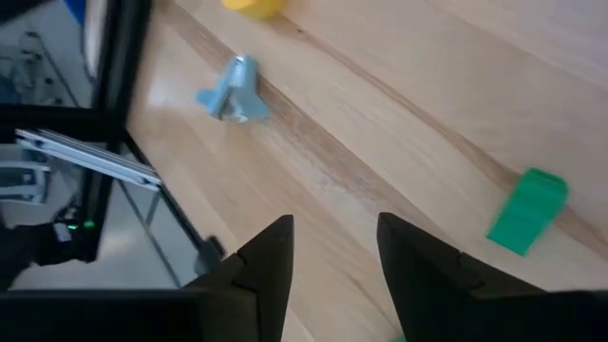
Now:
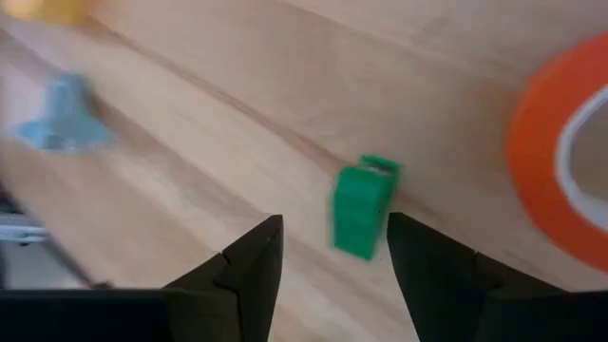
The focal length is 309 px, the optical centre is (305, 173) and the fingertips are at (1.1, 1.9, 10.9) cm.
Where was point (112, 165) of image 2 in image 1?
[260, 136]
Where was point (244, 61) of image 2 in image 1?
[429, 72]
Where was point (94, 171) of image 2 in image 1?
[240, 138]
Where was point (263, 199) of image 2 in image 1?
[411, 187]
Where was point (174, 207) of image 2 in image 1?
[312, 182]
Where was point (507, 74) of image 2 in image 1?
out of view
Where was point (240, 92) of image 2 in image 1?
[416, 96]
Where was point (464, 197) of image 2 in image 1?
out of view
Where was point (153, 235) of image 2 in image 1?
[280, 202]
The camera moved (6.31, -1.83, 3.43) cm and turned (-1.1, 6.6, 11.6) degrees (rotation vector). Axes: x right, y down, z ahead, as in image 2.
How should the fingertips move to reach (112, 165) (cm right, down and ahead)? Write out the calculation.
Match in image 1: (260, 136)
Lens distortion: small
Corrected for the turn = (260, 136) rotated by (1.1, -6.6, -11.6) degrees = (216, 143)
Parallax in x = 216 - 112 = 104 px
Pixels from centre = 216 - 305 = -89 px
Depth = (focal length × move right - pixels from centre × move ahead) / parallax = (309 × 6.31 - (-89) × 3.43) / 104 = (1949.79 - (-305.27)) / 104 = 2255.06 / 104 = 21.7 cm
Right of the camera ≈ -13.7 cm
Down from the camera ≈ -0.6 cm
Offset = (right, down, depth) - fingertips = (-13.7, -0.6, 21.7) - (1.1, 1.9, 10.9) = (-14.8, -2.5, 10.8) cm
Is that point where the fingertips would close? no
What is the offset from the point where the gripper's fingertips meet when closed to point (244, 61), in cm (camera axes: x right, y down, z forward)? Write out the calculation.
Match in image 1: (429, 72)
Lens distortion: small
Corrected for the turn = (429, 72) rotated by (1.1, -6.6, -11.6) degrees = (368, 50)
Parallax in x = 368 - 244 = 124 px
Pixels from centre = 368 - 305 = 63 px
Depth = (focal length × move right - pixels from centre × move ahead) / parallax = (309 × 6.31 - 63 × 3.43) / 124 = (1949.79 - 216.09) / 124 = 1733.7 / 124 = 14.0 cm
Right of the camera = (x - centre x) × depth / focal length = (244 - 305) × 14.0 / 309 = -2.8 cm
Down from the camera = (y - centre y) × depth / focal length = (61 - 173) × 14.0 / 309 = -5.1 cm
Offset = (right, down, depth) - fingertips = (-2.8, -5.1, 14.0) - (1.1, 1.9, 10.9) = (-3.9, -7.0, 3.1) cm
Is that point where the fingertips would close? no
